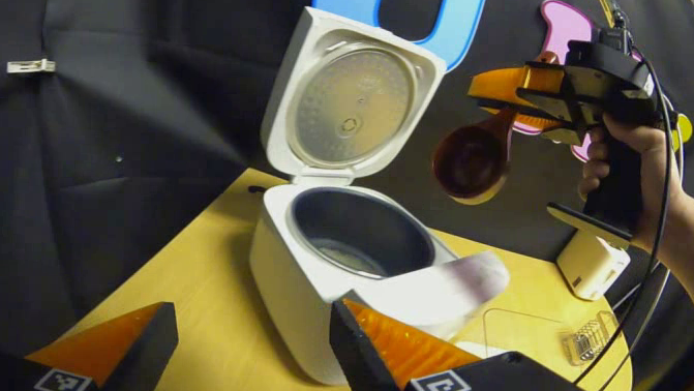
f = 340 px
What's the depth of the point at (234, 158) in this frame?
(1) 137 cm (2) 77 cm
(2) 77 cm
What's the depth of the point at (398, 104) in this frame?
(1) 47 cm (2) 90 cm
(1) 47 cm
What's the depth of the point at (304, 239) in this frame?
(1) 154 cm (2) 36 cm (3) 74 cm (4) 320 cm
(2) 36 cm
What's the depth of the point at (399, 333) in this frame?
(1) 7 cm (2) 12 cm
(2) 12 cm
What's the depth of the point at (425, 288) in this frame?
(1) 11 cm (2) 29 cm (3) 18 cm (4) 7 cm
(2) 29 cm
